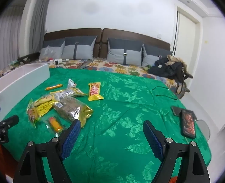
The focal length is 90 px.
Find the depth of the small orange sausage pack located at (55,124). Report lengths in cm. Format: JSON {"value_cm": 22.0}
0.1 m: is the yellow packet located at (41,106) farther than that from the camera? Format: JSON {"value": true}
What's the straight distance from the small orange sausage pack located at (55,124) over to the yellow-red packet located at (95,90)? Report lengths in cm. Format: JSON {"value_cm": 22.8}
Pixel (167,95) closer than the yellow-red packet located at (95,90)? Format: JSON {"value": false}
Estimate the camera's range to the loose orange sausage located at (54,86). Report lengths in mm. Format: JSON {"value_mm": 415}
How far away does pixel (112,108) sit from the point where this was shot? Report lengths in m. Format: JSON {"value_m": 0.347}
